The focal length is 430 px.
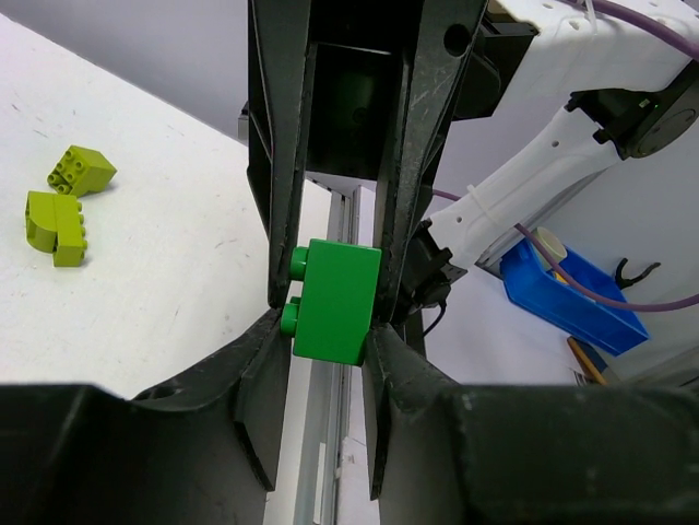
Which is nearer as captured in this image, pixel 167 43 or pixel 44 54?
pixel 44 54

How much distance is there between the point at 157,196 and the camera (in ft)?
1.69

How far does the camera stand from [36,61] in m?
0.55

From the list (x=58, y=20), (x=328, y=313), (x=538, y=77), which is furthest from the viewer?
(x=58, y=20)

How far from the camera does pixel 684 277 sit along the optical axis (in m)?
0.97

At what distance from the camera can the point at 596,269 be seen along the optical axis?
96.6 centimetres

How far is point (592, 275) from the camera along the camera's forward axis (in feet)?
3.20

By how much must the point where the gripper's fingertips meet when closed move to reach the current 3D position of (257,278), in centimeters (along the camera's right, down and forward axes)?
(-9.6, -0.3, 37.0)

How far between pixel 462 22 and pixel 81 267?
16.01 inches

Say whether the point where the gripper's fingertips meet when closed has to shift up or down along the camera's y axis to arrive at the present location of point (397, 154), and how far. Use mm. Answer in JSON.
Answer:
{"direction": "up", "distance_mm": 48}

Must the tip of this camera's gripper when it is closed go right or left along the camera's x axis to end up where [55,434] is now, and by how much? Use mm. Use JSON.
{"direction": "left", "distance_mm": 17}

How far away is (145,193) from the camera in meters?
0.51

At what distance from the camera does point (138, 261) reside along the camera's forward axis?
17.42 inches

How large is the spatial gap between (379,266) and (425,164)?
0.03 m

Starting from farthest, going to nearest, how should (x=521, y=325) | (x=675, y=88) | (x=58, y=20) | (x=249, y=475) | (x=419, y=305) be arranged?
(x=521, y=325)
(x=58, y=20)
(x=419, y=305)
(x=675, y=88)
(x=249, y=475)

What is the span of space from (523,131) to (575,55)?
1.539 feet

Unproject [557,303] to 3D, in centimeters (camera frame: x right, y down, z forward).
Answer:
(42.8, 7.3, 84.4)

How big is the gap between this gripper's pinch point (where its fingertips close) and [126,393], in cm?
28.6

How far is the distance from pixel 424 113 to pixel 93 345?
1.181 feet

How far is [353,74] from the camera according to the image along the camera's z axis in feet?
0.49

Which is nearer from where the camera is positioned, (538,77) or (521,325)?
(538,77)

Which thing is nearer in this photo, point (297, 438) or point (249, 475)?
point (249, 475)

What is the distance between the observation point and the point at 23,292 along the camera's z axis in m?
0.36

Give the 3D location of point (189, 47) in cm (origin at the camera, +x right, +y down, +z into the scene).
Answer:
(-22.9, -33.0, 64.1)

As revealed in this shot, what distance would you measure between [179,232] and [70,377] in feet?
0.68

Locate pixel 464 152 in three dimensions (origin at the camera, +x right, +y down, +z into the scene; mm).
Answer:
(217, -200, 752)

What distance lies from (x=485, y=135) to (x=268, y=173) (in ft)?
2.17
